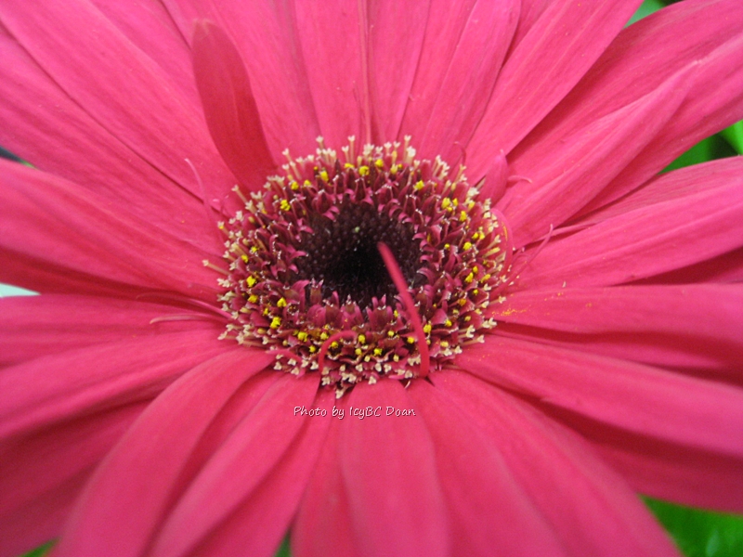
Width of the dark center disc at (357,253) please. A rough figure will do.
Answer: My estimate is 13 millimetres.
